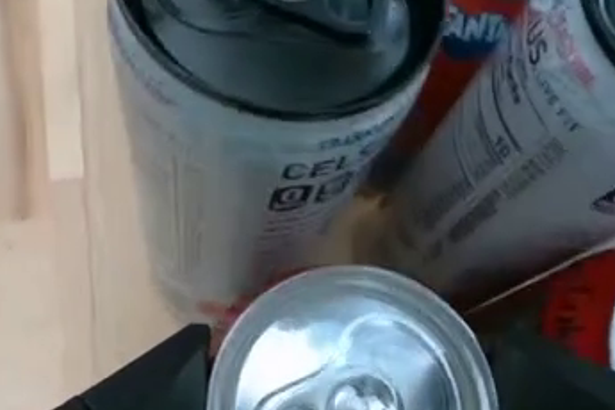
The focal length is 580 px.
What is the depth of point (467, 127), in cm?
14.2
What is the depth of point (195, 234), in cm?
12.9
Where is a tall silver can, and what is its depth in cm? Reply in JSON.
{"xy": [255, 84], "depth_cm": 8.5}
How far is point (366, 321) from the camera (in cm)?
10.6
